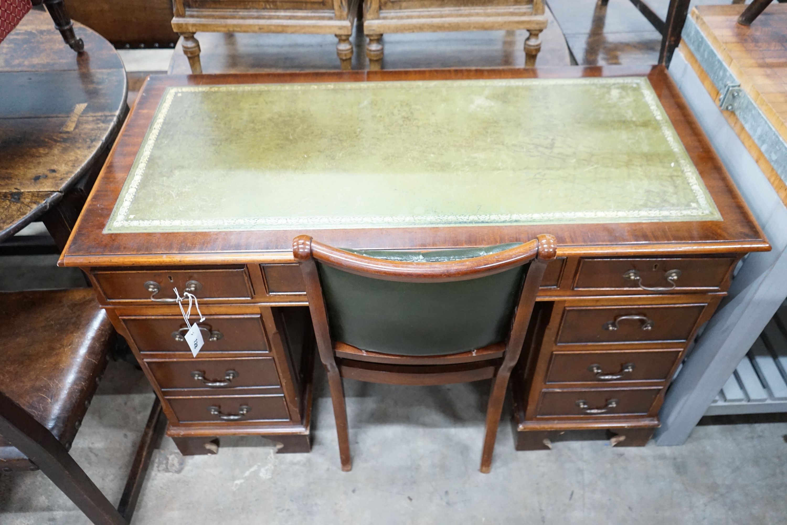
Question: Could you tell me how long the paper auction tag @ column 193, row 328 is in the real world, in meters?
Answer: 0.12

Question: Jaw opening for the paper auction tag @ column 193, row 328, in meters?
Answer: 0.04

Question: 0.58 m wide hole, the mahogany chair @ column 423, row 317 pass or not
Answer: Yep

